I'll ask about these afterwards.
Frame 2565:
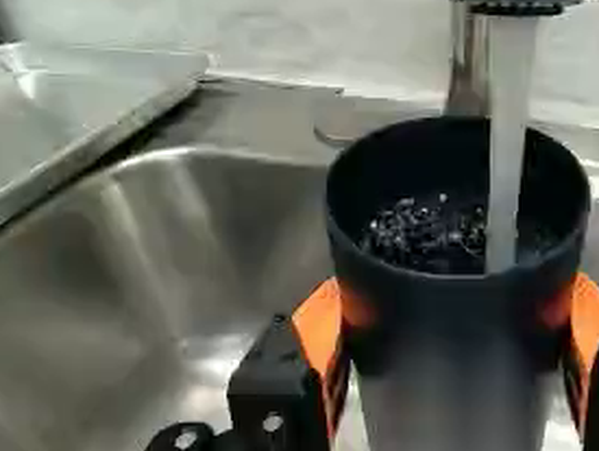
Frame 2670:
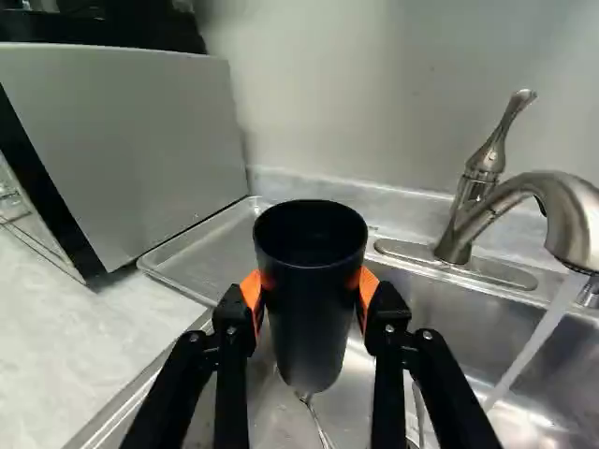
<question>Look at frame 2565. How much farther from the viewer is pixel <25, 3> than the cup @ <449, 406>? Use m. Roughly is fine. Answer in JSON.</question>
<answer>{"value_m": 0.46}</answer>
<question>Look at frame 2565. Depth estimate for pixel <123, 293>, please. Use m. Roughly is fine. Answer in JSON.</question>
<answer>{"value_m": 0.46}</answer>
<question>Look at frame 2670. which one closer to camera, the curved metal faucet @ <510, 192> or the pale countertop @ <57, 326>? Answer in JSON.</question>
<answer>{"value": "curved metal faucet"}</answer>
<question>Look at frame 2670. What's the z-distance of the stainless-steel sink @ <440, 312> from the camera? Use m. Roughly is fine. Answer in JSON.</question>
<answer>{"value_m": 0.40}</answer>
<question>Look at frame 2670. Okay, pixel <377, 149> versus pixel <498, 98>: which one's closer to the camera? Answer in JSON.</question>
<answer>{"value": "pixel <498, 98>"}</answer>
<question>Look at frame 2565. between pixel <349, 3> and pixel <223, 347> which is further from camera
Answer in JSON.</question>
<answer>{"value": "pixel <223, 347>"}</answer>
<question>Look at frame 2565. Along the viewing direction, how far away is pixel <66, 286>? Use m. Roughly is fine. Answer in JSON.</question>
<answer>{"value_m": 0.42}</answer>
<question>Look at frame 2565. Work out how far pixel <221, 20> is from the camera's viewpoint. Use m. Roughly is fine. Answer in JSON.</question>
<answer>{"value_m": 0.50}</answer>
